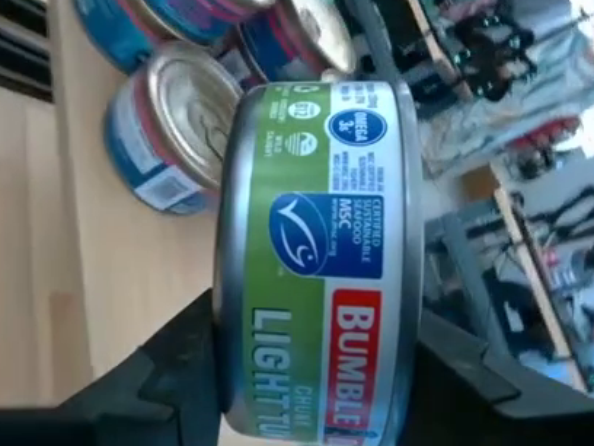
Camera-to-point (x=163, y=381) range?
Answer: about 0.2 ft
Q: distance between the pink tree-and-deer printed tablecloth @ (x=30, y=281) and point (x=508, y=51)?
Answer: I don't see the pink tree-and-deer printed tablecloth anywhere in the frame.
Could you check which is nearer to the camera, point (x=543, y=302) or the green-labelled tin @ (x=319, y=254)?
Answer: the green-labelled tin @ (x=319, y=254)
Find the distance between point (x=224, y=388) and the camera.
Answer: about 0.3 ft
